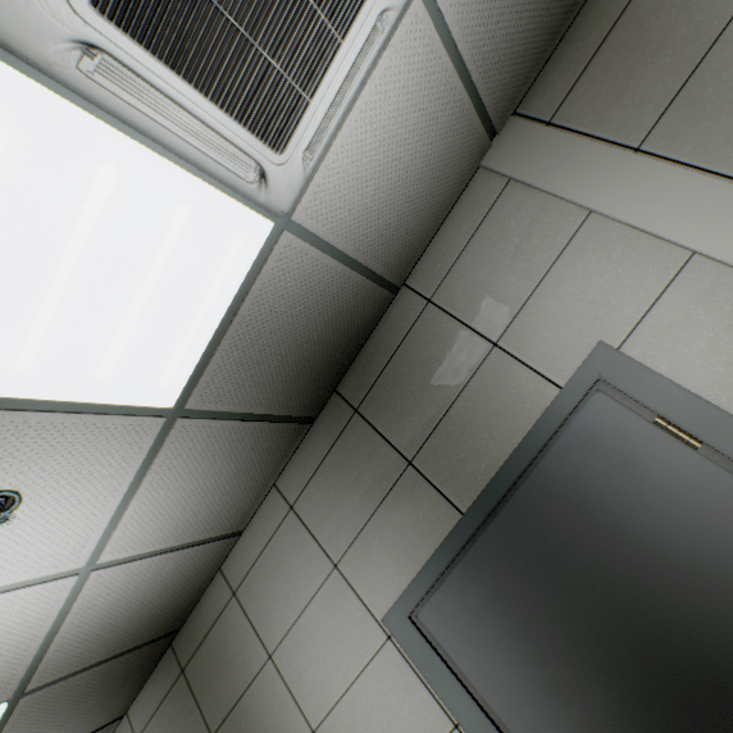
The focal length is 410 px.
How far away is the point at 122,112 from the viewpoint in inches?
45.5

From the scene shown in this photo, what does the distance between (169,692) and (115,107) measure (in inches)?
152

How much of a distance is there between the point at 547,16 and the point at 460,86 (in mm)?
638

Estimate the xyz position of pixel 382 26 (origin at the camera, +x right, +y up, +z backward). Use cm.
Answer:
(6, 121, -147)

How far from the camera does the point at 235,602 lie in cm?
292

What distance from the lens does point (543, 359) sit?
2.01 metres

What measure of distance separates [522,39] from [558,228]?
93 centimetres

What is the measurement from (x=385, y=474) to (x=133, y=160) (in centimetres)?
188

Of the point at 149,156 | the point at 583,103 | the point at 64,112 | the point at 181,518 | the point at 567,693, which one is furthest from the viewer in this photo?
the point at 181,518

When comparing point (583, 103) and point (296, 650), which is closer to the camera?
point (583, 103)

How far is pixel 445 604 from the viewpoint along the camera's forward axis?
2.09 m

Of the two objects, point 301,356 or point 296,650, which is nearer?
point 301,356

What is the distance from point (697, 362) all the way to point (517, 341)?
0.75 meters

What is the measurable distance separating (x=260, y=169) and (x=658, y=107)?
1874 mm

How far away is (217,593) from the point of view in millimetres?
3032

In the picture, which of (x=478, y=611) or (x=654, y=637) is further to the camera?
(x=478, y=611)

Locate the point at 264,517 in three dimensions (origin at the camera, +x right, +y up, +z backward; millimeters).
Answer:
(-705, -1051, -2885)

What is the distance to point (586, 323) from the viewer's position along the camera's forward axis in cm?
192

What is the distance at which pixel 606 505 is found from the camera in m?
1.76

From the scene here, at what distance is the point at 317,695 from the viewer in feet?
8.01

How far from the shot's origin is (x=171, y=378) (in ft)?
5.92

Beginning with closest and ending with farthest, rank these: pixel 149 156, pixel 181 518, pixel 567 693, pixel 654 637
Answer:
pixel 149 156 < pixel 654 637 < pixel 567 693 < pixel 181 518

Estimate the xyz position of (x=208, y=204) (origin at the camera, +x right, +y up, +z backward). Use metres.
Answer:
(-0.56, 0.58, -1.48)
